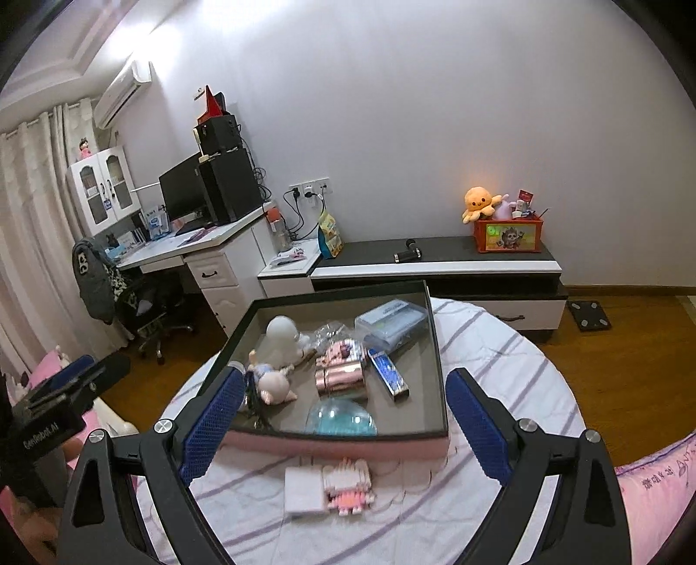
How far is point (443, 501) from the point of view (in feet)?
0.571

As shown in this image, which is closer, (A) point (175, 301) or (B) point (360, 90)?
(B) point (360, 90)

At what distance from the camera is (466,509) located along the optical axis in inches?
6.30

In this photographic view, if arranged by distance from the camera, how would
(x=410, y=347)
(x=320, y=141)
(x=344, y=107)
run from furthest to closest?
1. (x=320, y=141)
2. (x=344, y=107)
3. (x=410, y=347)

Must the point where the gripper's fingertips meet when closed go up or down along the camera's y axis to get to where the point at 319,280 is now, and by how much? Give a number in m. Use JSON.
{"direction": "up", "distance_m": 0.119}

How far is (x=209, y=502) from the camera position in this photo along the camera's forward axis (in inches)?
8.02

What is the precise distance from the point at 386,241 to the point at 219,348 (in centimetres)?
125.0

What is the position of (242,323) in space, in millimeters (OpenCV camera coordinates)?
(-155, 40, 398)

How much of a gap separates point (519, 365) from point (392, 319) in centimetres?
17.7

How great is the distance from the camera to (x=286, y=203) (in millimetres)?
1484

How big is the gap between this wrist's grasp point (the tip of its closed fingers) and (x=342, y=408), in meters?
0.150

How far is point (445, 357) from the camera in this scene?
31.5cm

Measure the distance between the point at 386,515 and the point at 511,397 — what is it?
0.180 meters

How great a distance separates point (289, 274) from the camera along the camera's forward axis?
1.298 m

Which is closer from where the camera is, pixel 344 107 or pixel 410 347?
pixel 410 347

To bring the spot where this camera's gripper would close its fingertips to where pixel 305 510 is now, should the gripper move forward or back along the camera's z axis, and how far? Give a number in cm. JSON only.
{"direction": "forward", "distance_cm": 5.3}

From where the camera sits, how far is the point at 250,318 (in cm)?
42.0

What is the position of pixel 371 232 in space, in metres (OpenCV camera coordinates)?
(0.162, -0.364, 1.458)

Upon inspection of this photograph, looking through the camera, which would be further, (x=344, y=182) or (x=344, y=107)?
(x=344, y=182)

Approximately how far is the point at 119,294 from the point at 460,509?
1.987 metres

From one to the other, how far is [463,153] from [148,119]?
224.3 cm

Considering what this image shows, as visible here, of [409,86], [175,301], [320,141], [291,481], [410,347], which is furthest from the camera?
[175,301]

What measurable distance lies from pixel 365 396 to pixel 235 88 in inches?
67.48

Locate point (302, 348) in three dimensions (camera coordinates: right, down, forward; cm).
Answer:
(-5.3, 6.8, 35.6)

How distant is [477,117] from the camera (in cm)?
93.3

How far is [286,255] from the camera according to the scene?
1434 mm

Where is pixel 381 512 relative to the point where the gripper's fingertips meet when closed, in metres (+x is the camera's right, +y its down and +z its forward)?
(0.034, 0.156, 0.053)
